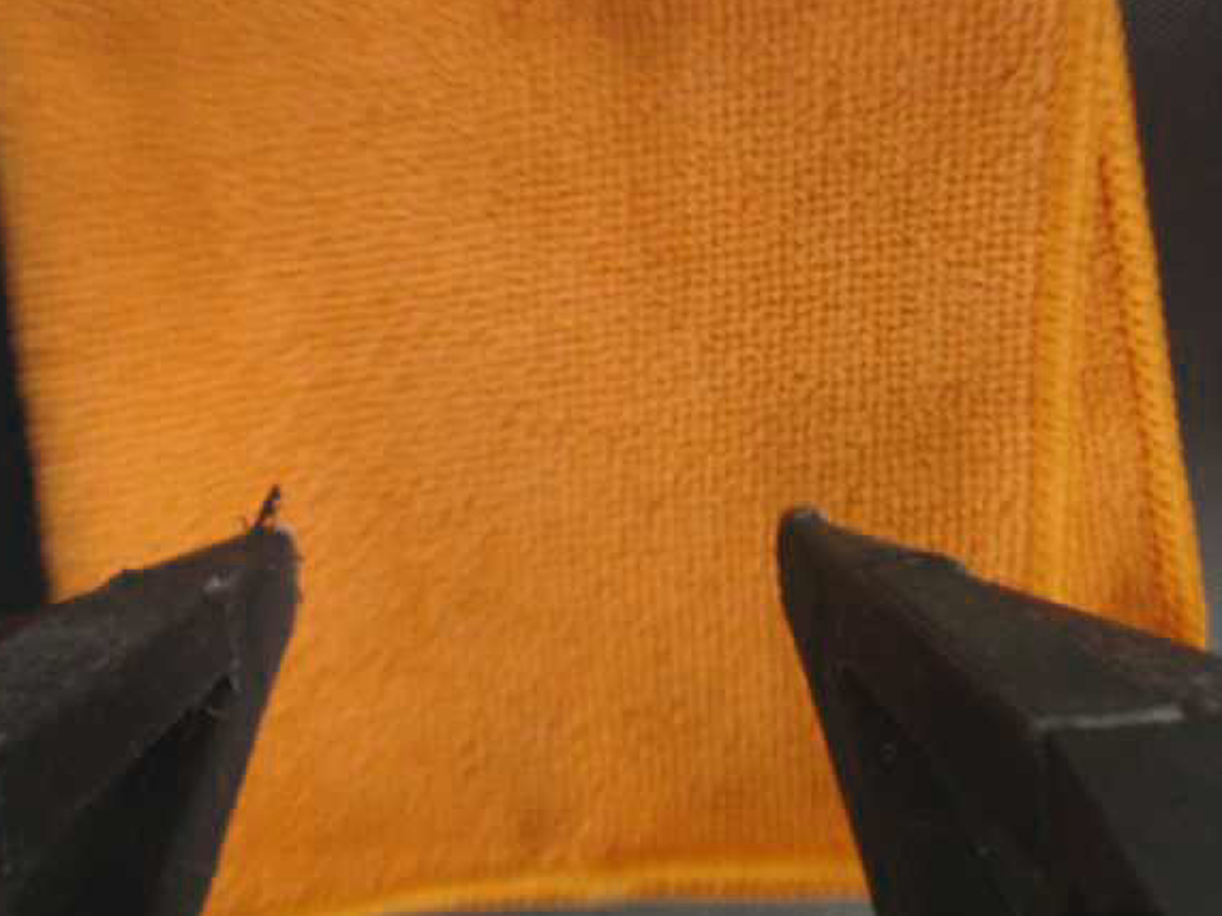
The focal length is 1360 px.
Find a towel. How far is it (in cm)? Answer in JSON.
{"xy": [589, 309], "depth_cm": 18.6}
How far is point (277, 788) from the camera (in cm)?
20.7
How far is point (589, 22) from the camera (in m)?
0.18
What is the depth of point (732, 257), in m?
0.18
